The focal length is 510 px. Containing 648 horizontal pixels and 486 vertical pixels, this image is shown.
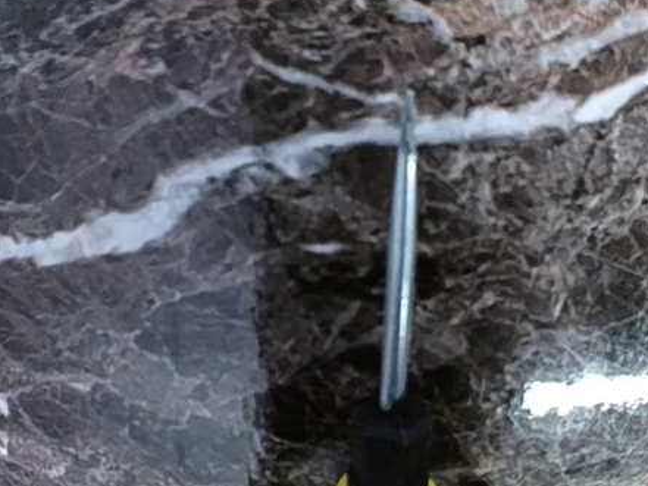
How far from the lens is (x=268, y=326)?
0.086m

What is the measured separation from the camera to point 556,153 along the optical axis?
0.071 metres

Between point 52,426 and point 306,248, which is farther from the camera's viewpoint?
point 52,426

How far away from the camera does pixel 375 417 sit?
7.6 centimetres

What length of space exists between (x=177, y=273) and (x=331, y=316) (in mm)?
28

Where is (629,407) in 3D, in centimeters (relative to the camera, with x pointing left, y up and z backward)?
(-5.9, -3.2, -8.2)

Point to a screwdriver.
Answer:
(398, 328)

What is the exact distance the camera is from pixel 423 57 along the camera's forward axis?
0.228 feet

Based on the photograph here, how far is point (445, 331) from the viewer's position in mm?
82

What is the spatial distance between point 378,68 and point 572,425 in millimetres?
74

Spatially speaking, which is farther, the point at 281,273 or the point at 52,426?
the point at 52,426

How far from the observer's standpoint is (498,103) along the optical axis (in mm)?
70

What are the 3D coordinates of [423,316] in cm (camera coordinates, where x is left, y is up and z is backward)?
(-1.6, -1.2, -8.2)

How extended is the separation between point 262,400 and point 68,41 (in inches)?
2.89

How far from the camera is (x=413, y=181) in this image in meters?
0.075

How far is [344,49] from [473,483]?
0.262ft

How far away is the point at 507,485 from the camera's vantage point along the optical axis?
0.298 ft
